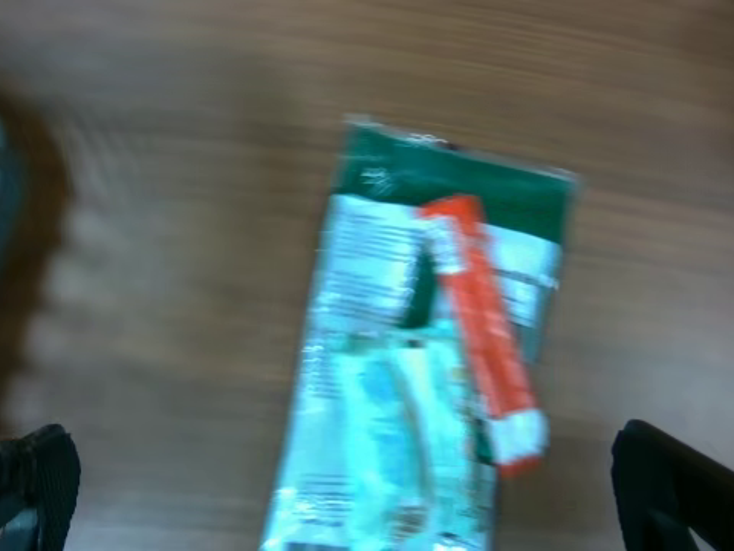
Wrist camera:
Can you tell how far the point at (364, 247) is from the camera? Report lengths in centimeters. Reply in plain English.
In this image, the depth of the point at (364, 247) is roughly 28.2 centimeters.
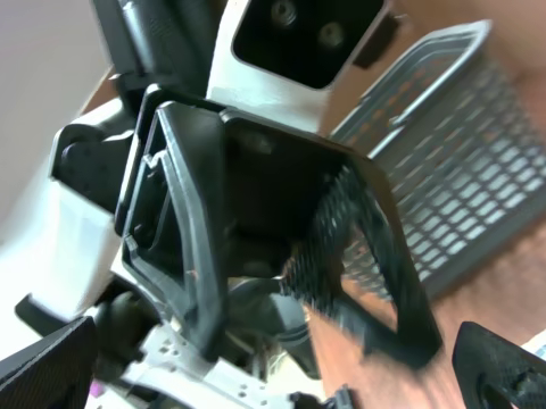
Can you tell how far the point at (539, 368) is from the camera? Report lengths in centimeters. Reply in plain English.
In this image, the depth of the point at (539, 368) is roughly 6.7 centimeters.
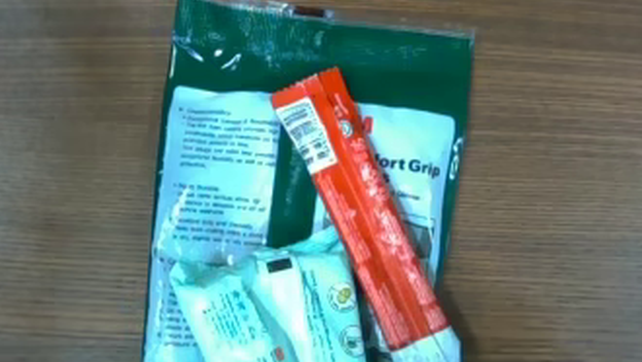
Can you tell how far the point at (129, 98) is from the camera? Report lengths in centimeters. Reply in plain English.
In this image, the depth of the point at (129, 98) is roughly 29.4 centimeters.
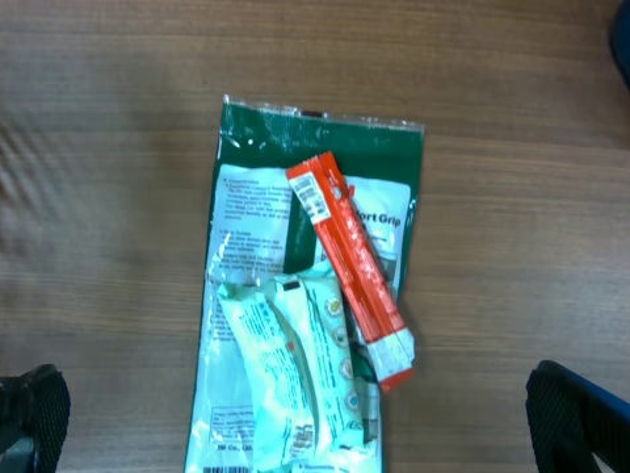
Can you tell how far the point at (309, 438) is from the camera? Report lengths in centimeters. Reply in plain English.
In this image, the depth of the point at (309, 438) is roughly 24.9 centimeters.
